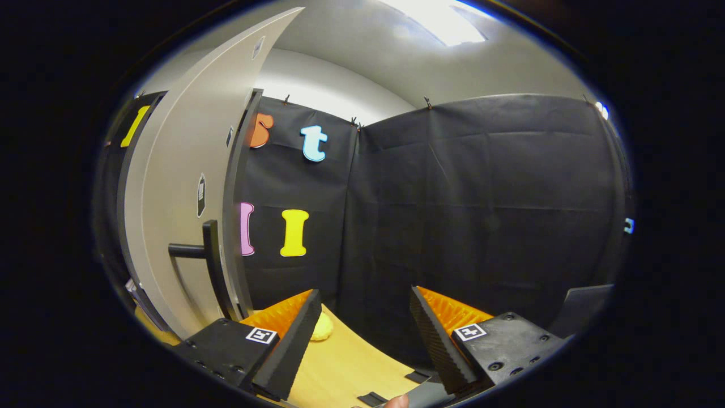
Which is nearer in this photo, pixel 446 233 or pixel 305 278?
pixel 446 233

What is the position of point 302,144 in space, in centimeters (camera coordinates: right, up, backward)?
(-38.9, 46.3, -104.0)

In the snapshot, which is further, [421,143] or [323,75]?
[323,75]

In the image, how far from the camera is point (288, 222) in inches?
40.46

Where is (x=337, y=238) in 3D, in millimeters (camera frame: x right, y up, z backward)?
(-188, -252, -1283)

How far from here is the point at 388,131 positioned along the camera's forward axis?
40.57 inches

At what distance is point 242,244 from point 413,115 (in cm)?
125.8

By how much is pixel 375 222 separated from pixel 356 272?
42.8 centimetres

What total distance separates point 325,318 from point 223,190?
2.350 feet

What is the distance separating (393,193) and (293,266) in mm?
812

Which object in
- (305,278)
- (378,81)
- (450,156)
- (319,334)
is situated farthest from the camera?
(378,81)

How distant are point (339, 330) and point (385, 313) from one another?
38.9 cm

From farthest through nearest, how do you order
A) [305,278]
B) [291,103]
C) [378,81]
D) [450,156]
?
[378,81] → [305,278] → [291,103] → [450,156]

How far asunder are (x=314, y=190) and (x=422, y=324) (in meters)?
1.123

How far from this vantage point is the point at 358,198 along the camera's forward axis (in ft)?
3.930

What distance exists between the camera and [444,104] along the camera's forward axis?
0.712 m

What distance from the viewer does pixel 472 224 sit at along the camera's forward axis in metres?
0.629

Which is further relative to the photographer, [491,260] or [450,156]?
[450,156]

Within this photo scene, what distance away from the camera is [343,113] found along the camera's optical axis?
4.160 ft

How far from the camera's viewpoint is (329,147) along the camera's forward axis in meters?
1.182

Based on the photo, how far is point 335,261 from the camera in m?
1.284

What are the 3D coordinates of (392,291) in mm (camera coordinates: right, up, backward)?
(164, -534, -914)

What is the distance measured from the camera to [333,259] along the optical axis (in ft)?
4.181
